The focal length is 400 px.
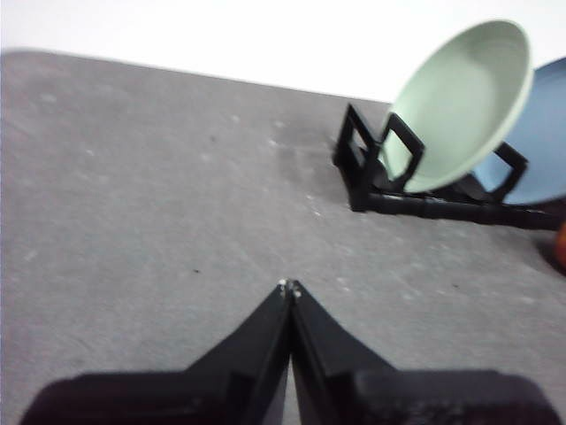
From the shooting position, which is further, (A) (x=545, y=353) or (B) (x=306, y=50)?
(B) (x=306, y=50)

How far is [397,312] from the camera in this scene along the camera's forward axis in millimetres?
315

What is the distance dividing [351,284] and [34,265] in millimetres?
236

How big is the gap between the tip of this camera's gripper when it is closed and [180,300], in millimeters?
173

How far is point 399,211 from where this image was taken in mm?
438

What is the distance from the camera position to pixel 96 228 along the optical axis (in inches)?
12.93

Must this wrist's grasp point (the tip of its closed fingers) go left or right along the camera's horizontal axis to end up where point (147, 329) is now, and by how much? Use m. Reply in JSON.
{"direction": "left", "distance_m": 0.091}

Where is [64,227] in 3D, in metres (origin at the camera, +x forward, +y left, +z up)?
(0.322, 0.180, -0.012)

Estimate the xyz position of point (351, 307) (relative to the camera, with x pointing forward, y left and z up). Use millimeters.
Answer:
(309, -48, -73)

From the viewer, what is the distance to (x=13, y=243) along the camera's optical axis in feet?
0.98

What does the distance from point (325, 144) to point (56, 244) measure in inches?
14.32

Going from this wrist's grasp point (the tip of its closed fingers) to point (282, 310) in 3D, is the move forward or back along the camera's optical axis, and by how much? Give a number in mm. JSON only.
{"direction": "back", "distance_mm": 25}

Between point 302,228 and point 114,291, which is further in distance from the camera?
point 302,228

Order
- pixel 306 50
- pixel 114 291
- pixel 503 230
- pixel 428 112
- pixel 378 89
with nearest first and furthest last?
pixel 114 291 < pixel 503 230 < pixel 428 112 < pixel 306 50 < pixel 378 89

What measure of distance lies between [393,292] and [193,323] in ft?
0.53

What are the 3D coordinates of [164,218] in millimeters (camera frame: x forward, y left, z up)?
(357, 111, -5)

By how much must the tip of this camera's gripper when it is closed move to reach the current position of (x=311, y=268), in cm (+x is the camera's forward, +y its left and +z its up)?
(20.4, -1.9, -2.0)

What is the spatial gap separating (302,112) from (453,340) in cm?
45.4

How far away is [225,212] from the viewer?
15.01 inches

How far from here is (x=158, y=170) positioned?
16.61 inches

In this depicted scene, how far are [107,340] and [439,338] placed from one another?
0.23m

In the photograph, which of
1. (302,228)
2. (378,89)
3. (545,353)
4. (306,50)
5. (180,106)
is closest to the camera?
(545,353)

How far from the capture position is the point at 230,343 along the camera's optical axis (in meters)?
0.09

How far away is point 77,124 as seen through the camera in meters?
0.47

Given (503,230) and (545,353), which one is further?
(503,230)

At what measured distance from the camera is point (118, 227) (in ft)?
1.10

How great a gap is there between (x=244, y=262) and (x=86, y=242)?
0.404 ft
